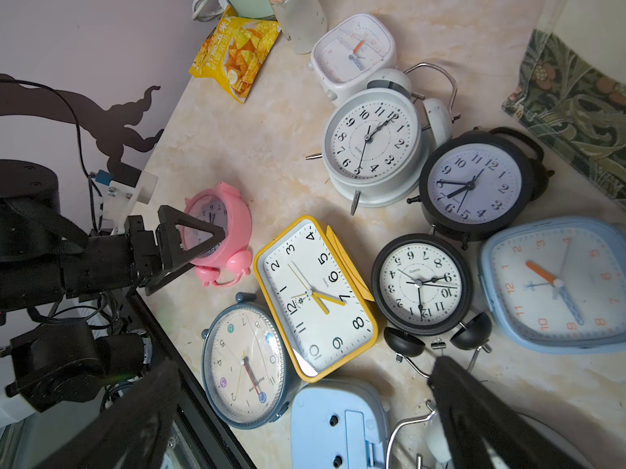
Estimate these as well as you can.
Operator: Tearing strips off a print of this image starting at its top, which of the yellow rectangular clock @ (316, 292) or the pink twin-bell alarm clock @ (217, 206) is torn away first?
Robot: The pink twin-bell alarm clock
Operator: If the image is given a quarter turn clockwise, would the yellow rectangular clock @ (316, 292) end up above or below the pink twin-bell alarm clock @ (217, 206)?
Robot: Below
Operator: To shift a digital zoom from framing the yellow rectangular clock @ (316, 292) to framing the pink twin-bell alarm clock @ (217, 206), which horizontal direction must the view pan in the image, left or right?
Robot: Left
